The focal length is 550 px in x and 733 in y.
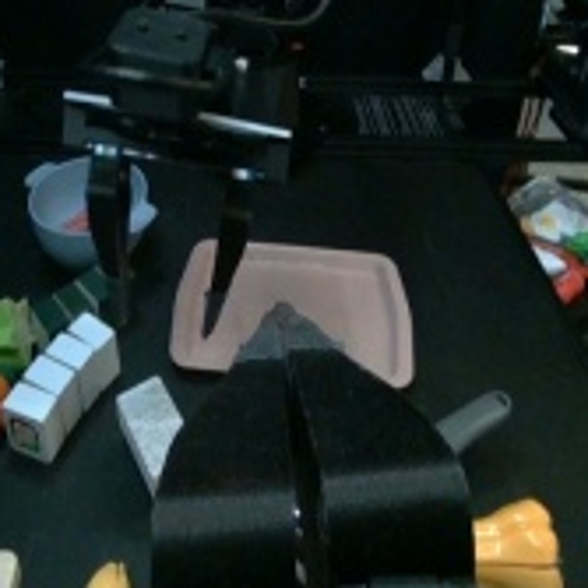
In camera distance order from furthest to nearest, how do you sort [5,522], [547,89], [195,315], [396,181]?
[547,89] > [396,181] > [195,315] > [5,522]

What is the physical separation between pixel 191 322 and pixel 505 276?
32.3 cm

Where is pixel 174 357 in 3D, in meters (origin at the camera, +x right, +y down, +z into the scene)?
(-0.102, 0.040, 0.469)

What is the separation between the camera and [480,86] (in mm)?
851

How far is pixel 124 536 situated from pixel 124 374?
0.385ft

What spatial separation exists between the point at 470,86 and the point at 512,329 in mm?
416

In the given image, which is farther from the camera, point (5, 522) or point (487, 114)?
point (487, 114)

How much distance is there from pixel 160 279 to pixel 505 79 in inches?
24.72

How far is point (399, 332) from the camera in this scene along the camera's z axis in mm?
505

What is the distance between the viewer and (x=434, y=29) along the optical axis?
85.7cm

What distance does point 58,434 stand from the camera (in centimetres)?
40.5

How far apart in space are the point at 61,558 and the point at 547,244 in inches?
32.95

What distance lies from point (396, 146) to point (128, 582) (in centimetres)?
52.3

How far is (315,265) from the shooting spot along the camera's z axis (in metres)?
0.56

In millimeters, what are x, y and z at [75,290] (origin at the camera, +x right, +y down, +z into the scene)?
(-190, -2, 472)

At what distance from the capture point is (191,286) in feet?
1.73

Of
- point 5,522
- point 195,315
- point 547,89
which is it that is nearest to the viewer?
point 5,522

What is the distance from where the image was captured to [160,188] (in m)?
0.64

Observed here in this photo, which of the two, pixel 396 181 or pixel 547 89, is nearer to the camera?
pixel 396 181

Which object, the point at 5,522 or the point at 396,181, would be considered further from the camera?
the point at 396,181

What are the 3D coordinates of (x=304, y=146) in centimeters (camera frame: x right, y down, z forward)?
(1.3, -13.9, 68.8)

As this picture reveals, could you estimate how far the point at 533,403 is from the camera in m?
0.48

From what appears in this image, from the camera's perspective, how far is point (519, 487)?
0.43 metres
